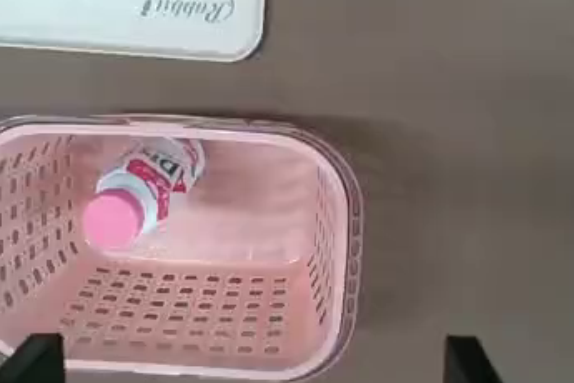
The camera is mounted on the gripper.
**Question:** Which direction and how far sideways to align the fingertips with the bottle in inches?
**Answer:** 3.9 inches to the left

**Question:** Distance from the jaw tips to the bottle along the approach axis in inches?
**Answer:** about 13.7 inches

